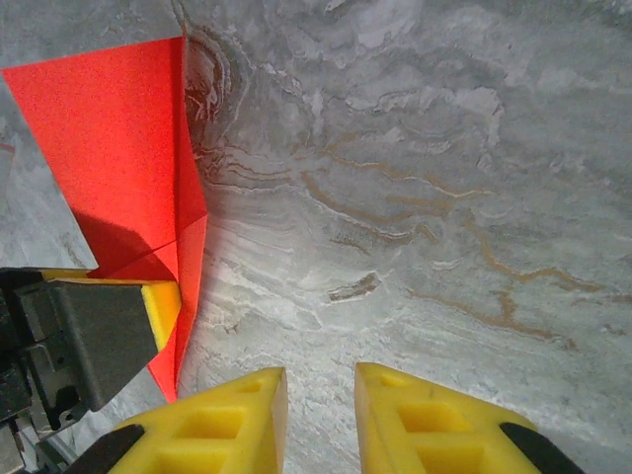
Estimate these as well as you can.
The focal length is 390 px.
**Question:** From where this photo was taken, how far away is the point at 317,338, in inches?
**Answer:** 6.2 in

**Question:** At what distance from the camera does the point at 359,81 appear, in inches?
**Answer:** 5.3 in

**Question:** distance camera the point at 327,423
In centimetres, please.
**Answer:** 15.7 cm

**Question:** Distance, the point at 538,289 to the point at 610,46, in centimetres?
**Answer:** 6.1 cm

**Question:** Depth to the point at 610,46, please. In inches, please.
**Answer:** 3.5 in

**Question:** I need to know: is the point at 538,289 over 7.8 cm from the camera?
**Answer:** yes

